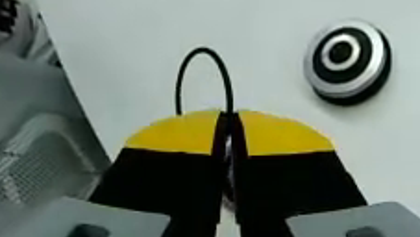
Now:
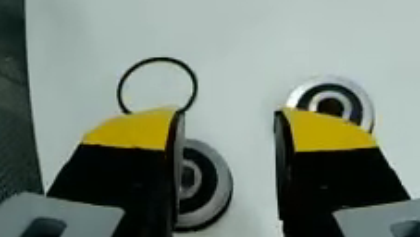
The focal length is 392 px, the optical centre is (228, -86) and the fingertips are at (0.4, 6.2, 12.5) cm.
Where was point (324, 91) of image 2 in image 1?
[334, 37]
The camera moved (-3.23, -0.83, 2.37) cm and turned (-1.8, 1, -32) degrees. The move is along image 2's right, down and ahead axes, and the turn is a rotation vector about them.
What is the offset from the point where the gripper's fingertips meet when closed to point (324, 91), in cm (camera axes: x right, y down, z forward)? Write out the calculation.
Match in image 1: (334, 37)
Lens distortion: too large to triangulate
Depth ≈ 16.2 cm
Right of the camera ≈ 4.4 cm
Down from the camera ≈ 8.1 cm
Offset = (right, down, depth) - fingertips = (4.4, 8.1, 16.2) - (0.4, 6.2, 12.5) = (4.0, 1.9, 3.7) cm
If I closed now, would that point be between the fingertips? no
